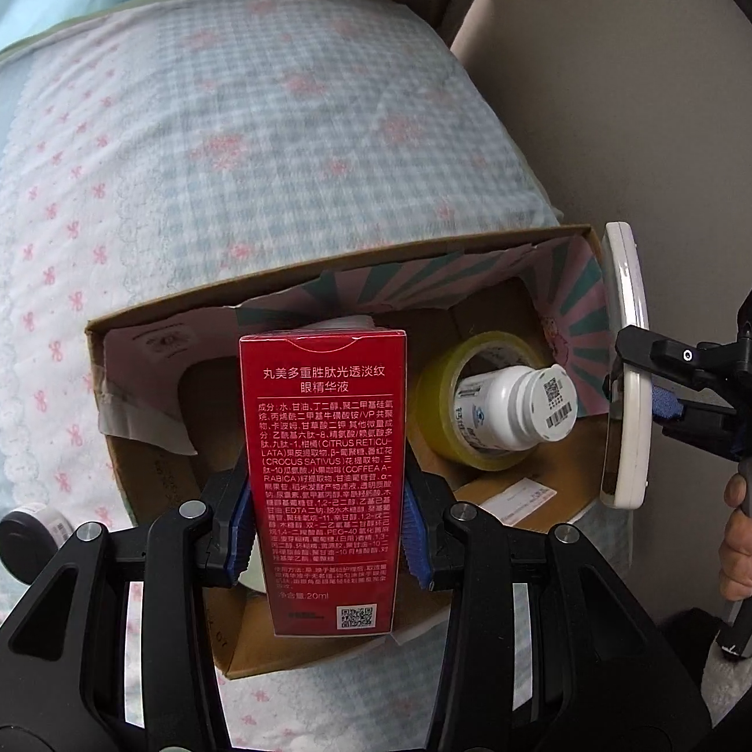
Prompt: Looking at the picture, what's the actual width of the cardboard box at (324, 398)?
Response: 4.0 centimeters

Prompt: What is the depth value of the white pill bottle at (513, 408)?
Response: 16.1 centimeters

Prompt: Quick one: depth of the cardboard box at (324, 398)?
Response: 8.7 centimeters

